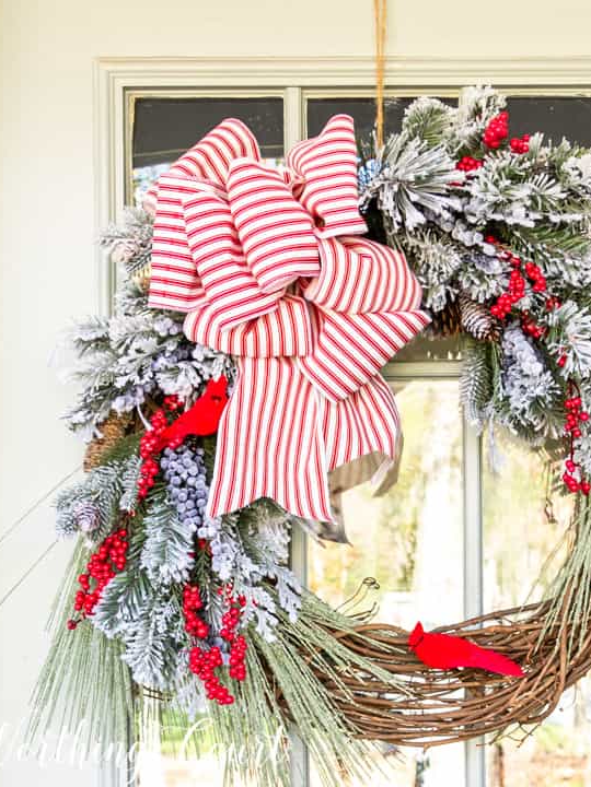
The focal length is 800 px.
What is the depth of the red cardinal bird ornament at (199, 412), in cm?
81.3
